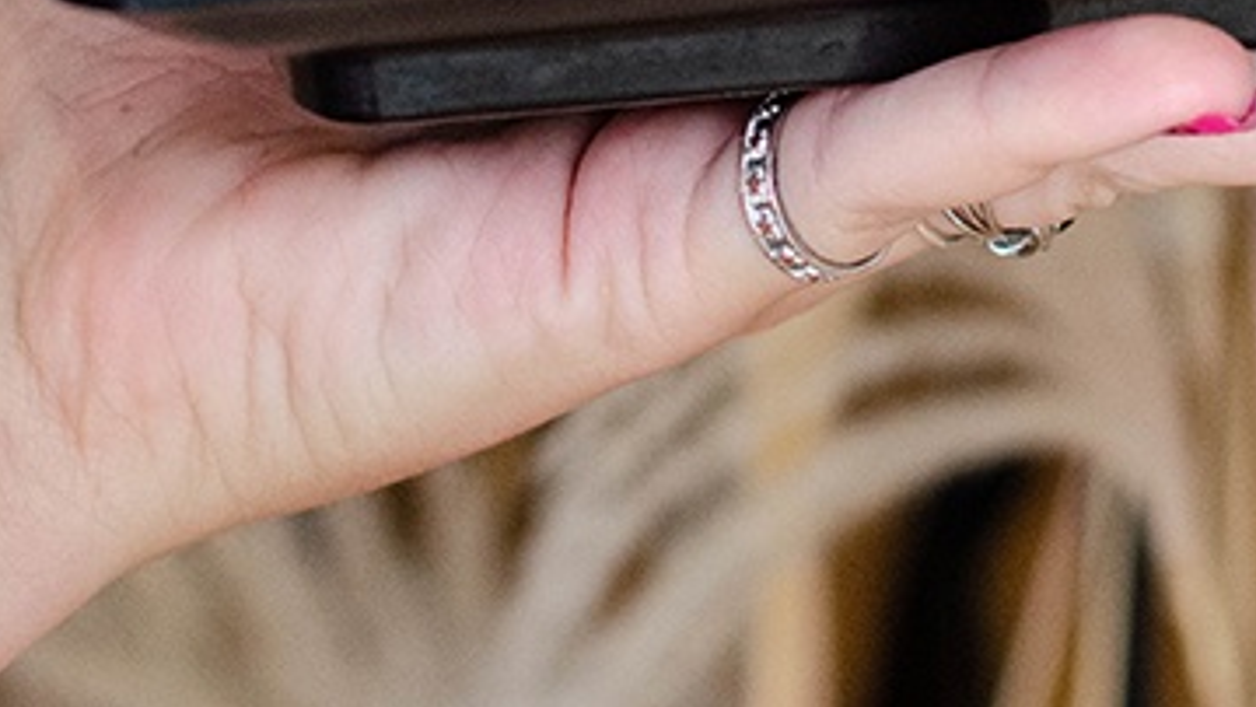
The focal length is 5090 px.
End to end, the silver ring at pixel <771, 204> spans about 2 cm.
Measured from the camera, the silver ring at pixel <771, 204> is 49 cm away.
